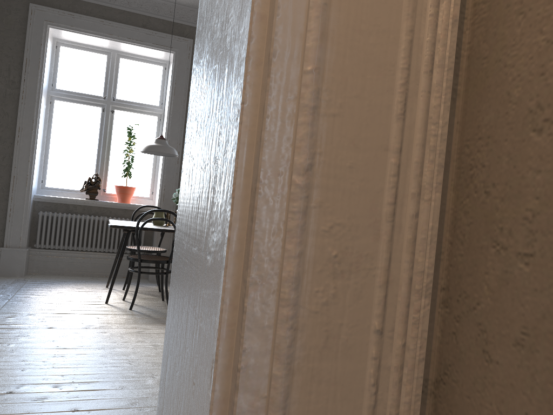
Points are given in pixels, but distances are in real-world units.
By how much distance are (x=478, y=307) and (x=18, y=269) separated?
18.8ft

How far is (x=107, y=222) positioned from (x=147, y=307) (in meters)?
1.82

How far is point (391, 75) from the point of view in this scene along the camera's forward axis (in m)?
0.47

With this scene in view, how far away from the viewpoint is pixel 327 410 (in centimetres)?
46

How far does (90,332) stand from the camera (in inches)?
135

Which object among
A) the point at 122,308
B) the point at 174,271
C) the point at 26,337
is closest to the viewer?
the point at 174,271

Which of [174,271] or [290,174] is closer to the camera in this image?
[290,174]

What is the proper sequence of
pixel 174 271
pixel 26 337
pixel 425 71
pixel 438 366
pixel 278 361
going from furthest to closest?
pixel 26 337 > pixel 174 271 > pixel 438 366 > pixel 425 71 > pixel 278 361

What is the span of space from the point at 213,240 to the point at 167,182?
18.0ft

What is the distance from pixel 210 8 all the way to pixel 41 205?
5.61m

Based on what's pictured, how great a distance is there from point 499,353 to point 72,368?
2.81 metres

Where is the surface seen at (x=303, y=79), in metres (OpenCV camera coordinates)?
(0.01, -0.12, 0.44)

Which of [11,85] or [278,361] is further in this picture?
[11,85]

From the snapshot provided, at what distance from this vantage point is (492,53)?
0.50 meters

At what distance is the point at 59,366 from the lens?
2.74 metres

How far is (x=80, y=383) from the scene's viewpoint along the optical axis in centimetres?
252

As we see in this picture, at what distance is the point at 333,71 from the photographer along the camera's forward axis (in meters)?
0.45

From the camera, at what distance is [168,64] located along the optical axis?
6121mm

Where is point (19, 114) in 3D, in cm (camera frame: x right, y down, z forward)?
(-301, -101, 518)

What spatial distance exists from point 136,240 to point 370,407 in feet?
13.4

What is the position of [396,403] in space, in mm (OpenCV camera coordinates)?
(99, 196, 479)

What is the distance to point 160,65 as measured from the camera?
611cm

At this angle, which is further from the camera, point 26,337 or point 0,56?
point 0,56
